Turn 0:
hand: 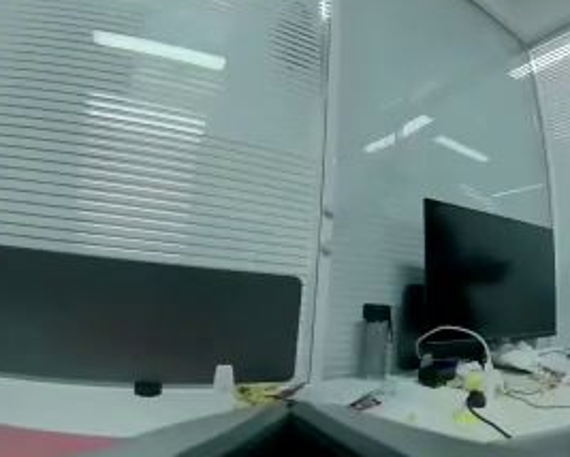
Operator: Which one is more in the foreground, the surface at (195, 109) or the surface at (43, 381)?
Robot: the surface at (43, 381)
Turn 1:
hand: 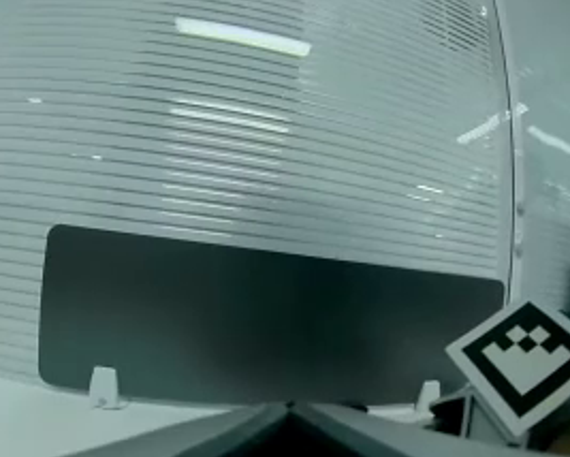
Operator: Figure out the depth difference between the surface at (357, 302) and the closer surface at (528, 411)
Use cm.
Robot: roughly 38.0 cm
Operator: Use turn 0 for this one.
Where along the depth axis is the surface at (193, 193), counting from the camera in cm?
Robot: roughly 68.0 cm
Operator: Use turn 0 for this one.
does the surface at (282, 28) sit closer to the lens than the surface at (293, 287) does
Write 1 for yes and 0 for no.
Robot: 0
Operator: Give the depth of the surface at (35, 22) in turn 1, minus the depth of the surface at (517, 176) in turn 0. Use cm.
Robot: -78.6 cm
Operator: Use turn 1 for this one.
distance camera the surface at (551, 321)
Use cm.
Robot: roughly 13.5 cm
